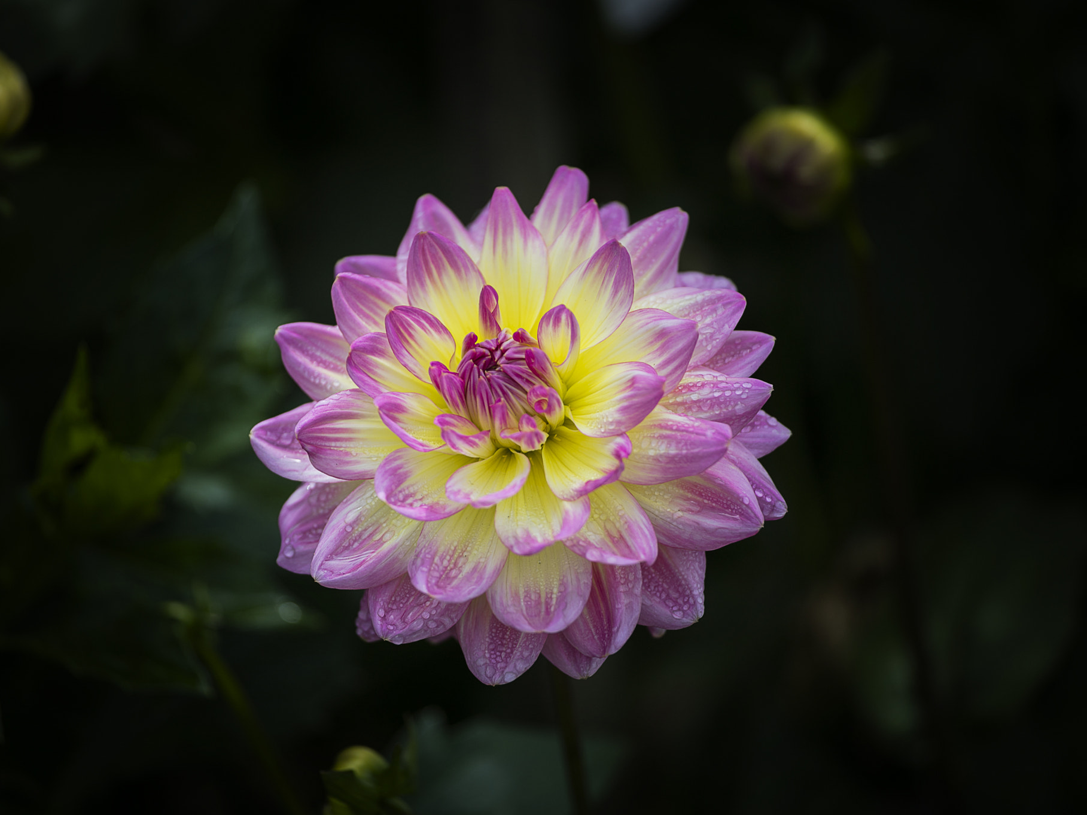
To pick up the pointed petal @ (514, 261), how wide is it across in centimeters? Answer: Approximately 1.3 cm.
